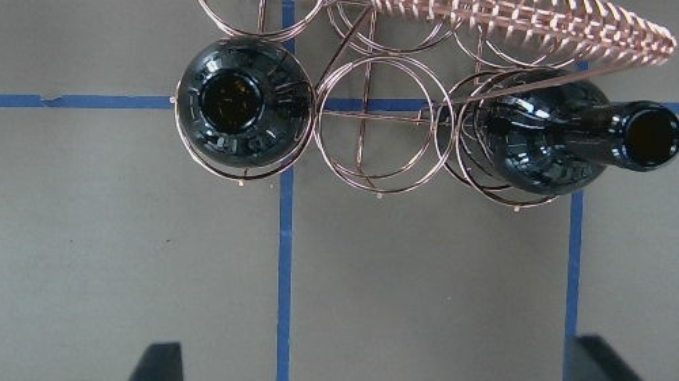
forward reach from the jaw tips to the bottle seen at (246, 94): 0.087 metres.
L/R of the bottle seen at (246, 94) w.r.t. gripper: Left.
up/down move to align with the bottle seen at (246, 94) (tool frame): Up: 0.061 metres.
